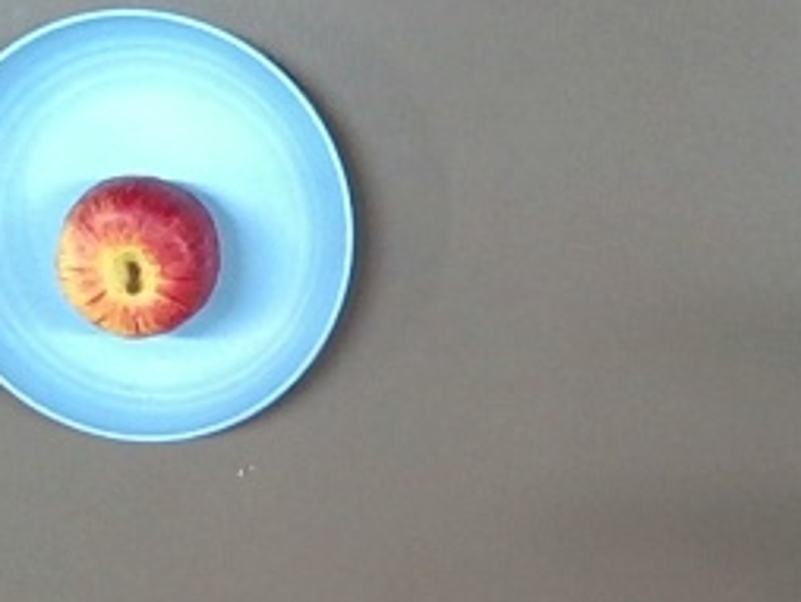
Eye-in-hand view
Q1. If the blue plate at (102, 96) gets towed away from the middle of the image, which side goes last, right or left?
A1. right

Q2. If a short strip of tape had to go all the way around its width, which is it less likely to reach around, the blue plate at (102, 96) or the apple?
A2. the blue plate

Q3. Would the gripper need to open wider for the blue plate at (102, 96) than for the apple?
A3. yes

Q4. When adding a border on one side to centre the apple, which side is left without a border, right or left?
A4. right

